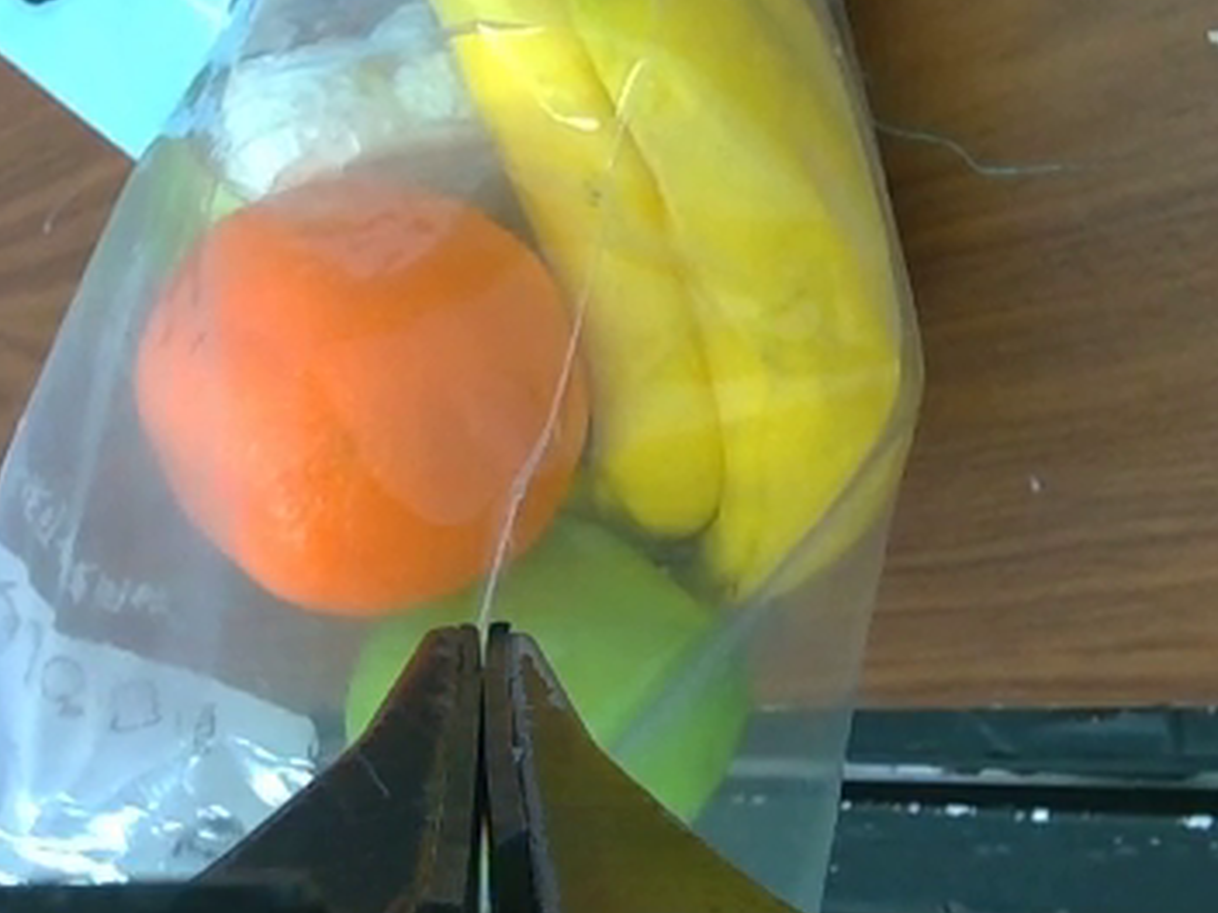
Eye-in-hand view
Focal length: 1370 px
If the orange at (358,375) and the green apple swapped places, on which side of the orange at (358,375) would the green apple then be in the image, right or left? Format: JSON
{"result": "left"}
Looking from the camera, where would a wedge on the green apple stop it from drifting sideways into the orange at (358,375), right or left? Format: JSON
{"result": "left"}
